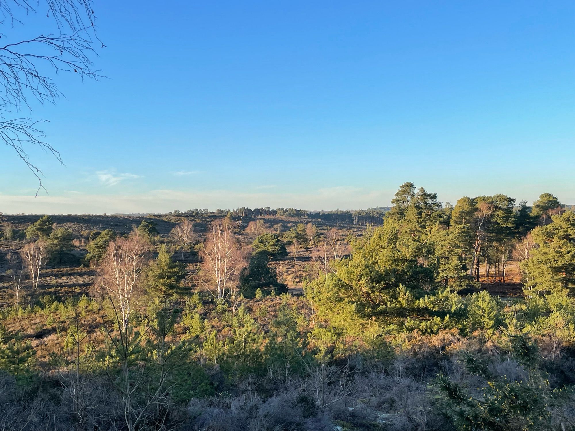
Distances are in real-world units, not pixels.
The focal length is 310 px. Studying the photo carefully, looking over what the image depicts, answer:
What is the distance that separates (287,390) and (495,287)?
31.4 m

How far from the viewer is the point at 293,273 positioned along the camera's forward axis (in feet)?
128

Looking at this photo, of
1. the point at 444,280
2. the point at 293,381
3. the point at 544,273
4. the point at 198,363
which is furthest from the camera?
the point at 444,280

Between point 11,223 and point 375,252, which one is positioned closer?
point 375,252

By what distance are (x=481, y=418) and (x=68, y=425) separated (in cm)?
495

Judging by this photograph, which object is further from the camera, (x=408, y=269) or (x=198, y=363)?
(x=408, y=269)

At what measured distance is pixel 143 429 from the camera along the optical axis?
394cm

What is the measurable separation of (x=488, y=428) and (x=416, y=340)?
7813 mm

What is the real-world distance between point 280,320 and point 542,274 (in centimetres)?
2293

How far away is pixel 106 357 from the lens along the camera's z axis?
5.66 metres

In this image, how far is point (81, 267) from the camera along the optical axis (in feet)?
115

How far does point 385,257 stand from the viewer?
12133 millimetres

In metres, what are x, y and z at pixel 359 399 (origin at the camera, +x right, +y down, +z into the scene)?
(1.65, 4.19, 7.01)

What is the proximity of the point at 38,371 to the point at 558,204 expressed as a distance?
5801 centimetres

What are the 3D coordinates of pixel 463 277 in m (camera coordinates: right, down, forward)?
(15.31, 5.39, 26.80)

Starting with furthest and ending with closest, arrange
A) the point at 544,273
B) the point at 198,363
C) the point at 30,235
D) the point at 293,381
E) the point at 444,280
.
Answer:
the point at 30,235, the point at 444,280, the point at 544,273, the point at 198,363, the point at 293,381

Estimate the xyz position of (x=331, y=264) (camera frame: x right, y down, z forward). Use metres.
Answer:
(2.06, 2.29, 14.48)

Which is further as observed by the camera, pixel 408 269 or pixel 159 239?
pixel 159 239

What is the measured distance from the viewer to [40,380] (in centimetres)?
616

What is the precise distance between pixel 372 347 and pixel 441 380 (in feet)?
21.2

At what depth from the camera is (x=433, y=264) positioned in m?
12.7

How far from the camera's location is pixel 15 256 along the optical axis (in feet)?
116

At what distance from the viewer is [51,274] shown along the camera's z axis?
104 feet
